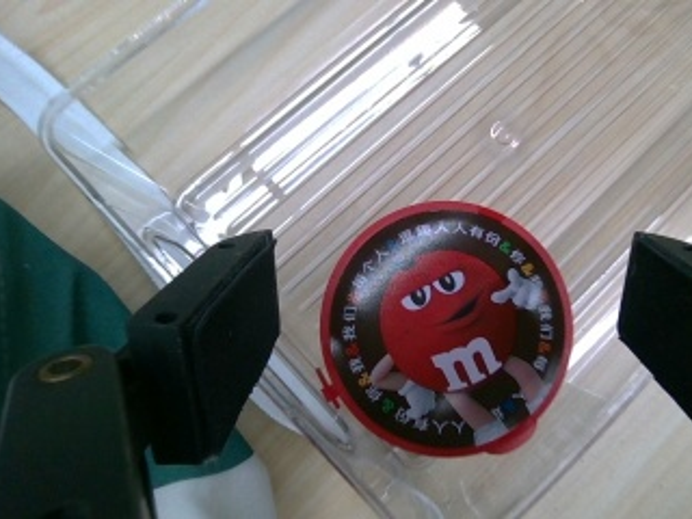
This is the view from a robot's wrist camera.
Camera-to-round red-rimmed candy tin at (446,323) range, in centimeters? No need to be exact. Answer in JSON.
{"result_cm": 10}
How wide is the round red-rimmed candy tin at (446,323) where the fingers would close on it, in centimeters? No need to be exact. Answer in JSON.
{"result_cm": 5}
